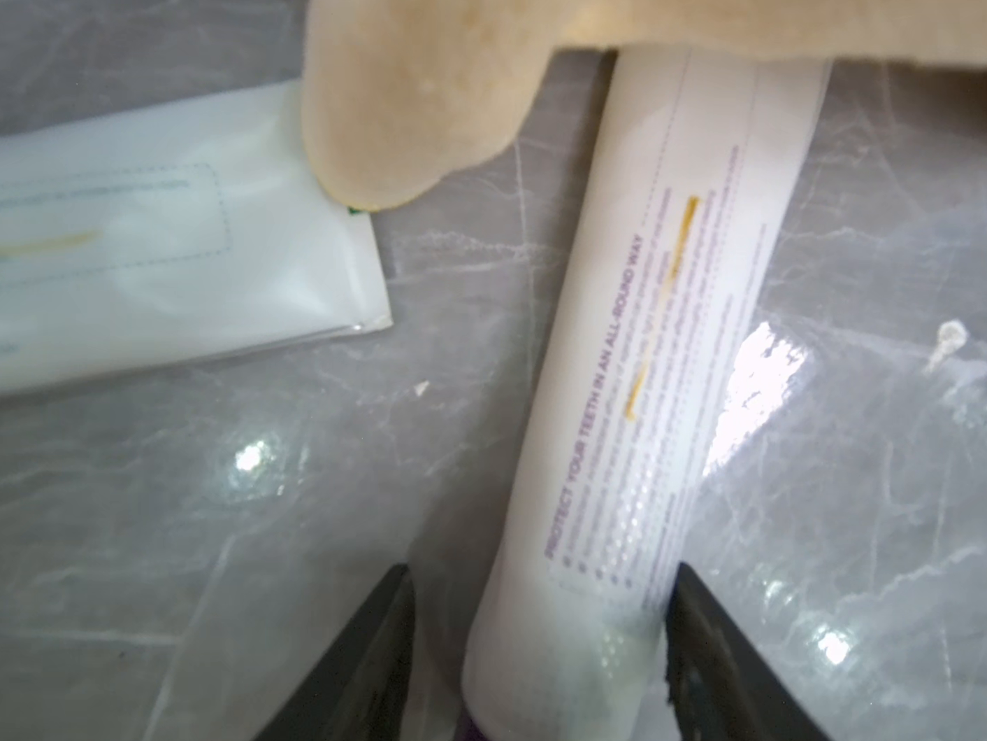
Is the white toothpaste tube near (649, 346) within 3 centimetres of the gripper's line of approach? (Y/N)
N
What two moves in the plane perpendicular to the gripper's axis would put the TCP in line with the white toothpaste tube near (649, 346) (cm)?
Go 2.0 centimetres to the right and 4.5 centimetres up.
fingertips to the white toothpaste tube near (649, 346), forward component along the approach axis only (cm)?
1.4 centimetres more.
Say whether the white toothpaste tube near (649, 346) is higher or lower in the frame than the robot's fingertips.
In the frame, the white toothpaste tube near (649, 346) appears higher than the robot's fingertips.
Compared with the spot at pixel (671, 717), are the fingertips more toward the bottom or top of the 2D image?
The fingertips are nearer the top of the 2D image than the spot at pixel (671, 717).
